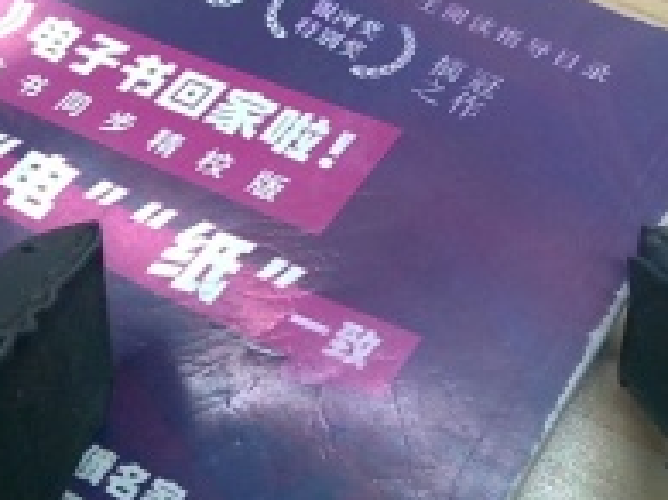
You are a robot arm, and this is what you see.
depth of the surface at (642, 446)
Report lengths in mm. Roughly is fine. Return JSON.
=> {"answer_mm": 101}
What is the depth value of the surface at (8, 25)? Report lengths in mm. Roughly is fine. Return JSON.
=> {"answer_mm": 134}
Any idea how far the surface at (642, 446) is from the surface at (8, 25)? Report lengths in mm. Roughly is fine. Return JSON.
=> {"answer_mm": 126}
